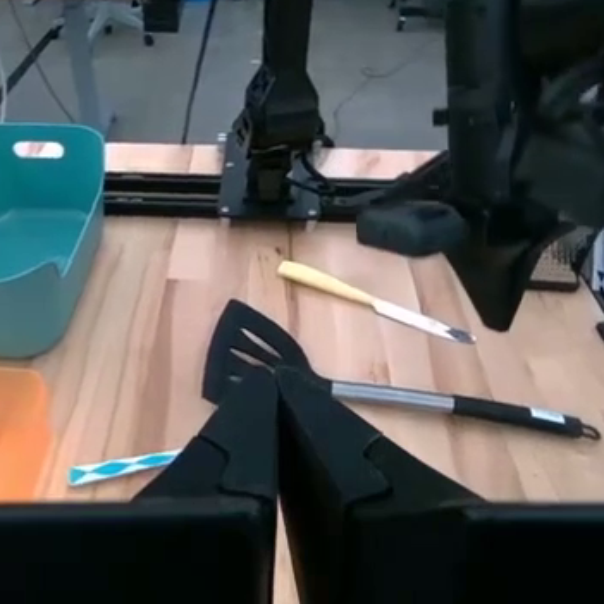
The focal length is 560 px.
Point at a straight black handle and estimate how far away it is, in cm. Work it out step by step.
Pixel: (541, 420)
Opposite edges: (455, 403), (597, 431)
Apparent span = √((597 - 455)² + (431 - 403)²) = 145 px
True span ≈ 12.3 cm
Depth = focal length · true span / apparent span = 560 · 12.3 / 145 = 47.5 cm
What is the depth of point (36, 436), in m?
0.48
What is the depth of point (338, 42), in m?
3.37
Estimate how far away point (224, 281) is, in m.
0.63
